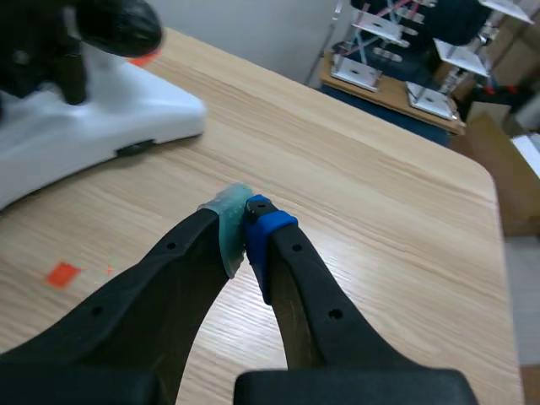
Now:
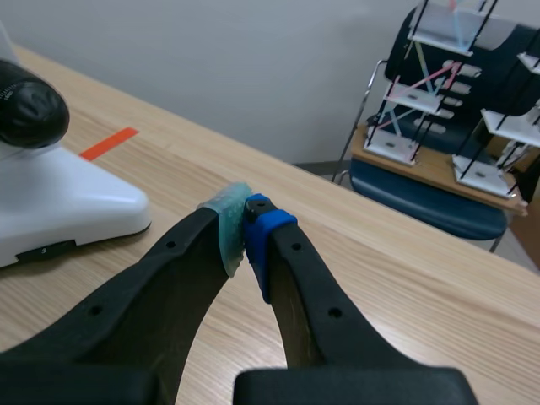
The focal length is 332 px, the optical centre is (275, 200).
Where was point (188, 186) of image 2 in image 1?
[220, 99]
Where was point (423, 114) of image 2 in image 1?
[385, 43]
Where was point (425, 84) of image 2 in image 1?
[389, 14]
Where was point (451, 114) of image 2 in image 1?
[407, 43]
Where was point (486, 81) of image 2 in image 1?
[440, 11]
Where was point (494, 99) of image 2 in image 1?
[445, 30]
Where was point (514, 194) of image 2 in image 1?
[455, 117]
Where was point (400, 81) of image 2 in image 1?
[368, 10]
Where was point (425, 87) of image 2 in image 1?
[388, 16]
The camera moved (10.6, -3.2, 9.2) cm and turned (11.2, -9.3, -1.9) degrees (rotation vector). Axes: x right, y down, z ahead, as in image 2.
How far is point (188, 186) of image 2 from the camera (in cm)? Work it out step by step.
Same point in image 1: (220, 99)
Lens distortion: small
Without the rotation = (220, 99) rotated by (-11.2, 9.3, 1.9) degrees = (278, 167)
Shift in x = 278 − 188 = 90 px
Pixels from centre = 278 − 275 = 3 px
Depth = (focal length × move right − pixels from centre × move ahead) / shift = (332 × 10.6 − 3 × 9.2) / 90 = (3519.2 − 27.6) / 90 = 3491.6 / 90 = 38.8 cm
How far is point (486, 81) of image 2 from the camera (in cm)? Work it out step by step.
Same point in image 1: (440, 11)
Lens distortion: small
Without the rotation = (440, 11) rotated by (-11.2, 9.3, 1.9) degrees = (500, 82)
Shift in x = 500 − 486 = 14 px
Pixels from centre = 500 − 275 = 225 px
Depth = (focal length × move right − pixels from centre × move ahead) / shift = (332 × 10.6 − 225 × 9.2) / 14 = (3519.2 − 2070) / 14 = 1449.2 / 14 = 103.5 cm
